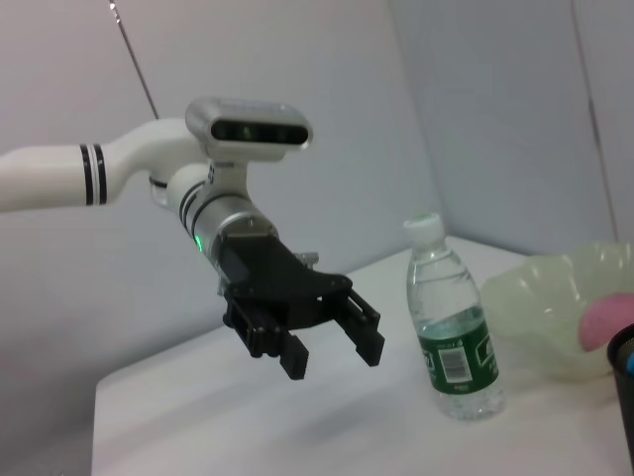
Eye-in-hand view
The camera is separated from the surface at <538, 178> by 77.1 cm.
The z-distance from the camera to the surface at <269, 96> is 90.4 cm.
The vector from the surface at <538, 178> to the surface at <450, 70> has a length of 21.0 cm.
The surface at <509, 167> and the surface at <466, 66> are 14.9 cm apart.
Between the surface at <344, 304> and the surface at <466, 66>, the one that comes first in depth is the surface at <344, 304>.
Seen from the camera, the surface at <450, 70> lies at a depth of 86.3 cm.
